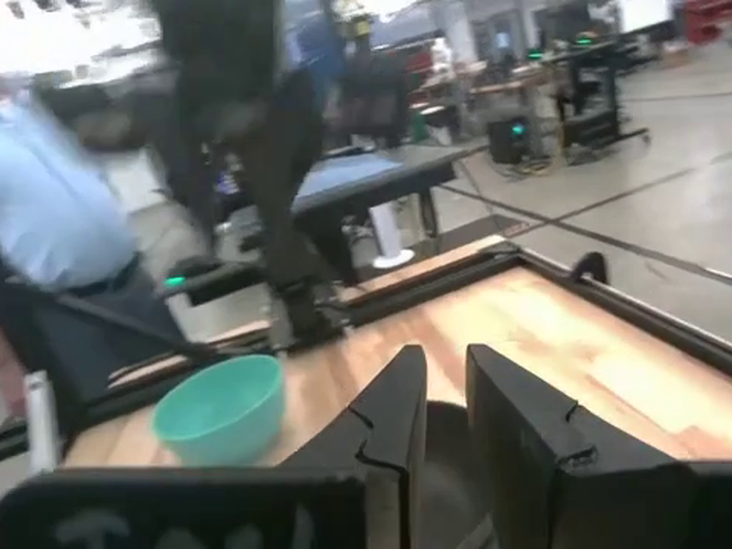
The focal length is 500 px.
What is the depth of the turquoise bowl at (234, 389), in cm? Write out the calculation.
True size ≈ 14.8 cm
Opposite edges: (156, 410), (284, 410)
Size in the image = 284 - 156 = 128 px
Depth = focal length * true size / size in the image = 500 * 14.8 / 128 = 57.8 cm
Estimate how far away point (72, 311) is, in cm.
66.0
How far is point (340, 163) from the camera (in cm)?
140.5
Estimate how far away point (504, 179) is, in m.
4.767
